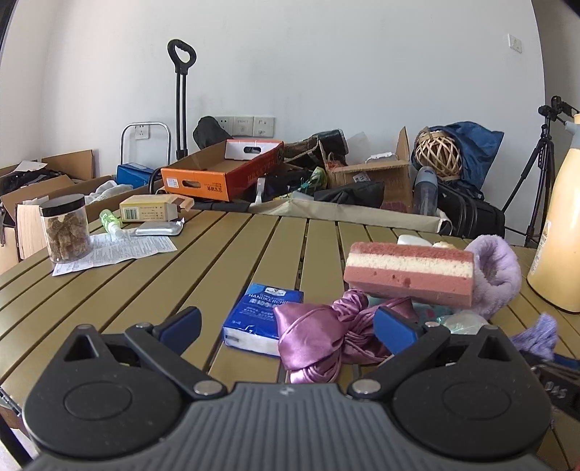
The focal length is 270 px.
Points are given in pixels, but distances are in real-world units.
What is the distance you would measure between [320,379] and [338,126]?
1032 millimetres

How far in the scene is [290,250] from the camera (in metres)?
0.423

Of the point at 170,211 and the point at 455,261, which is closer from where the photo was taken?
the point at 455,261

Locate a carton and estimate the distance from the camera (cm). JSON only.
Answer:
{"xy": [152, 208], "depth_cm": 49.0}

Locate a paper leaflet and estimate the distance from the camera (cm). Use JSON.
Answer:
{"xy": [112, 250], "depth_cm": 37.2}

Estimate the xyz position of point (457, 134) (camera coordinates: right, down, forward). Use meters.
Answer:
(0.637, -0.402, 0.818)

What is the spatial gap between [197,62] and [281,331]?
1.216 meters

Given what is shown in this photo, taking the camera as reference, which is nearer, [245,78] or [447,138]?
[447,138]

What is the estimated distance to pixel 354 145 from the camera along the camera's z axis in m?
0.913

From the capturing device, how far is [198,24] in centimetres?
87.4

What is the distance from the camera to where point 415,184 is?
71.1 cm

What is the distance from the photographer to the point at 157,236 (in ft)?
1.453

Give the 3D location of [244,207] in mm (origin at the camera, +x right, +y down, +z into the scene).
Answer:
(-101, -80, 626)

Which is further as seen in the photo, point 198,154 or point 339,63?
point 339,63

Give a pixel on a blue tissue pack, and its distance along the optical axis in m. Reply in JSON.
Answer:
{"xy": [259, 317], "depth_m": 0.221}

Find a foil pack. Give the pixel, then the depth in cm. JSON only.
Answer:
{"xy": [156, 228], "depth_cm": 44.8}

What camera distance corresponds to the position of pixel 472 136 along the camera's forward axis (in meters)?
0.808

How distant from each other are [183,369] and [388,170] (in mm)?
728

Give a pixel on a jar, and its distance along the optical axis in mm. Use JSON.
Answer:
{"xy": [65, 228], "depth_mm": 313}

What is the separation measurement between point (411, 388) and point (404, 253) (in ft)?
0.471

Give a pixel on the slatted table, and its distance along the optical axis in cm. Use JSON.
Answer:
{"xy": [145, 297], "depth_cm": 27.4}

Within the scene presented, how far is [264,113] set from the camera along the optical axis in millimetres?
1027

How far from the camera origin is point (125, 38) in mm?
891
